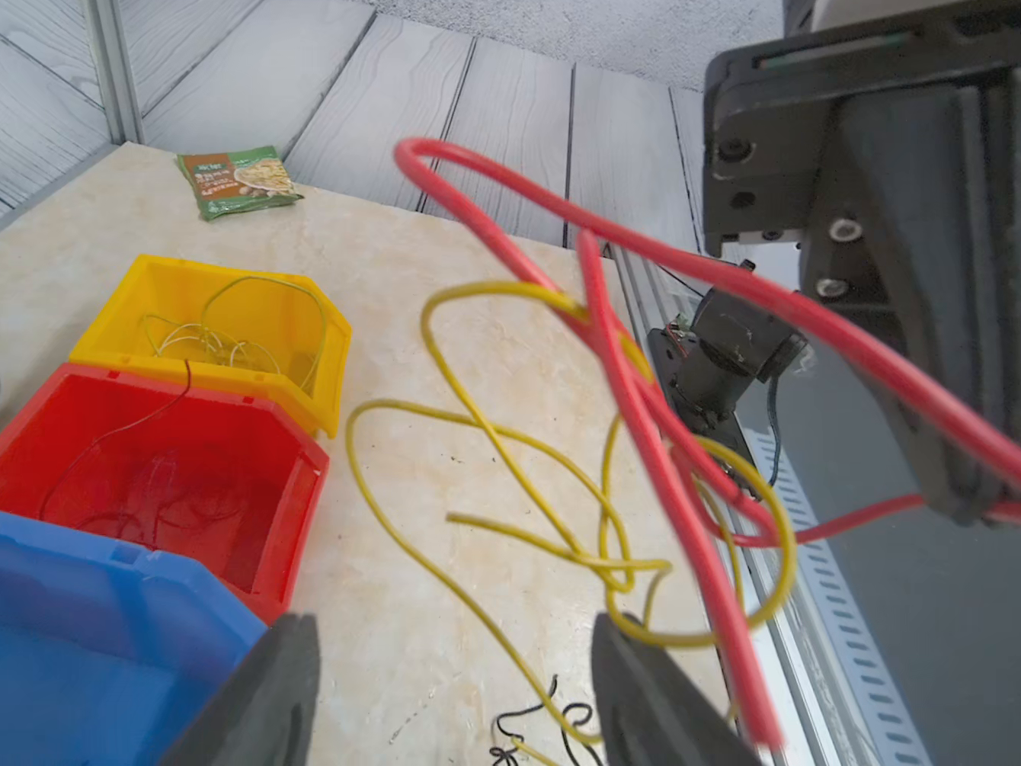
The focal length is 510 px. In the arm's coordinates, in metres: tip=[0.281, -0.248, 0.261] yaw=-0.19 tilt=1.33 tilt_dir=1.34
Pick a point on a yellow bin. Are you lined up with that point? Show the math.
Yellow bin: at (263, 335)
Going straight down, the gripper lands: below the image
Offset right in the image ≈ -0.123 m
Offset up in the image ≈ 0.308 m
Image right, in the arm's axes = (cos(yaw), sin(yaw)) = (cos(-0.19), sin(-0.19)) = (0.982, -0.189)
Image up, in the arm's axes = (-sin(yaw), cos(yaw)) = (0.189, 0.982)
Move = offset right · image right + offset up · image up = -0.123 · (0.982, -0.189) + 0.308 · (0.189, 0.982) = (-0.063, 0.326) m
Goal = tip + move = (0.281, -0.248) + (-0.063, 0.326) = (0.218, 0.078) m
Distance to move = √((-0.063)² + 0.326²) = 0.332 m
Lined up (within 0.02 m)? 0.332 ≥ 0.02, so no
